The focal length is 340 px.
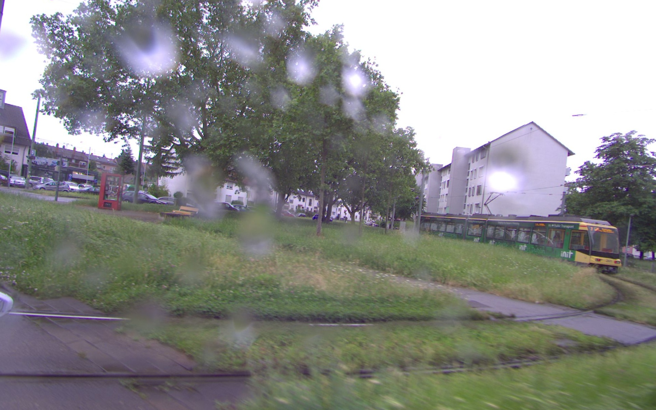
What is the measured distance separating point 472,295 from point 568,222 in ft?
61.0

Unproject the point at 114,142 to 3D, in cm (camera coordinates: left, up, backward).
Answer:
(1672, 536, -2628)

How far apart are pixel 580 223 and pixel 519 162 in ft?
97.8

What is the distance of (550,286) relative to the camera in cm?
912

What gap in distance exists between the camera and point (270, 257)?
7199mm

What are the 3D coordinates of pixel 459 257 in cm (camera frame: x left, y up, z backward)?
(-518, -167, -1345)

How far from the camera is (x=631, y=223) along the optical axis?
101 feet

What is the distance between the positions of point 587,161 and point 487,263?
32.2 meters

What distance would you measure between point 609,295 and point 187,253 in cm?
1235

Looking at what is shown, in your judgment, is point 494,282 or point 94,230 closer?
point 94,230

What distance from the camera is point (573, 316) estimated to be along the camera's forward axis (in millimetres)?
7331

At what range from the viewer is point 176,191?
69.5 metres

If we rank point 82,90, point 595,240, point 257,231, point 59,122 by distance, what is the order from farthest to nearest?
point 59,122 → point 595,240 → point 82,90 → point 257,231

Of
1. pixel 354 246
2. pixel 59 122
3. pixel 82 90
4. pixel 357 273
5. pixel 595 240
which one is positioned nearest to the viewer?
pixel 357 273

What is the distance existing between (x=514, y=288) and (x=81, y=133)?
2576 cm

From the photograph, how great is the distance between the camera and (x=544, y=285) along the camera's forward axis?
889cm

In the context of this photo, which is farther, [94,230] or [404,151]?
[404,151]

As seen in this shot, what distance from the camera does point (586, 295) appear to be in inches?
375

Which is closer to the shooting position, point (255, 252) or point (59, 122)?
point (255, 252)

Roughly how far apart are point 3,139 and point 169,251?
237 ft

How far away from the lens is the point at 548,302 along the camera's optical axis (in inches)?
336

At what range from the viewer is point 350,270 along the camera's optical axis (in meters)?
7.37

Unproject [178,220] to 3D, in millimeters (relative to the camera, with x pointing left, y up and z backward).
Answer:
(7548, -323, -16895)
